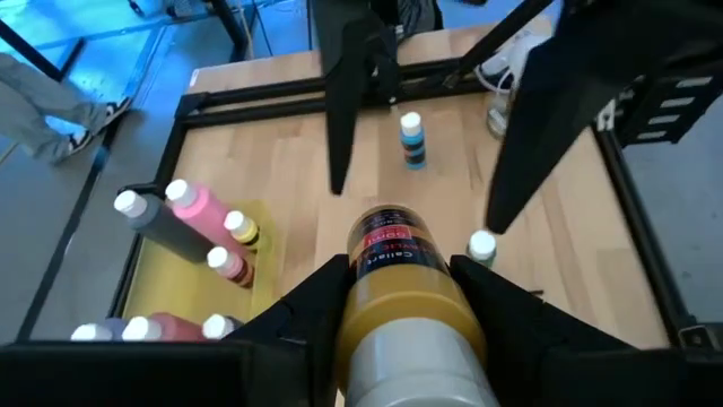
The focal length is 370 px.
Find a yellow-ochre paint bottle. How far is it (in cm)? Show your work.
Location: (240, 224)
Endpoints: (226, 216), (258, 240)
Span in the image = sqrt((258 - 226)^2 + (240 - 216)^2) = 40 px
True span: about 5.6 cm
Depth = focal length * true span / span in the image = 370 * 5.6 / 40 = 51.8 cm
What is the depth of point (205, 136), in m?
0.71
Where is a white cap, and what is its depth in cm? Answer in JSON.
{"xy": [144, 329], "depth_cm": 35.4}
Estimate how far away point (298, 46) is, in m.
2.16
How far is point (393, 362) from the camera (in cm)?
6.2
